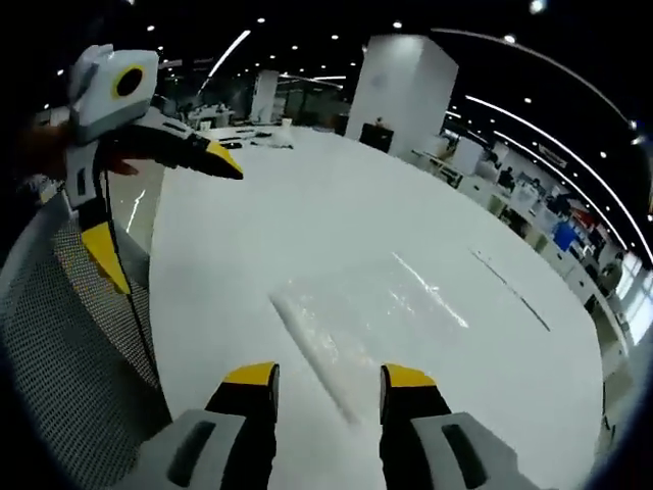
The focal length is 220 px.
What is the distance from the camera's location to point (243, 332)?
0.188m

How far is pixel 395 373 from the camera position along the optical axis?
8.7 cm

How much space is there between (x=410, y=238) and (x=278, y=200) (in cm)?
27.0

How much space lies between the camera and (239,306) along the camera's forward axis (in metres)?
0.209

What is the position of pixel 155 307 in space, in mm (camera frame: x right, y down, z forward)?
(-187, 52, 175)

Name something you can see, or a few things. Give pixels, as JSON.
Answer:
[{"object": "clear resealable bag", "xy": [357, 310]}]

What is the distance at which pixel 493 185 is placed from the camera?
1.799 metres

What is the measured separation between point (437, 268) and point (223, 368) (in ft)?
1.120

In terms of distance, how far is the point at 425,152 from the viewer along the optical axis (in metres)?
2.023

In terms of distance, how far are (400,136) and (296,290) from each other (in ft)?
8.084

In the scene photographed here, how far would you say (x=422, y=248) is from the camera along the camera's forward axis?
0.377m

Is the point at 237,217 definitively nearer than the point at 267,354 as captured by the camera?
No

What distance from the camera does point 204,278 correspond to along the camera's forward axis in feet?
0.740

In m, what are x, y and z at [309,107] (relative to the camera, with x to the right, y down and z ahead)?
(-0.436, -3.708, 4.290)

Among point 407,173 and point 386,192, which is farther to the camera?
point 407,173

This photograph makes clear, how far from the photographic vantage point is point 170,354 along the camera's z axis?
0.480 feet

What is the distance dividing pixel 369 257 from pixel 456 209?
542mm

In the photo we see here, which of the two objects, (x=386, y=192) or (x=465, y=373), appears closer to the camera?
(x=465, y=373)
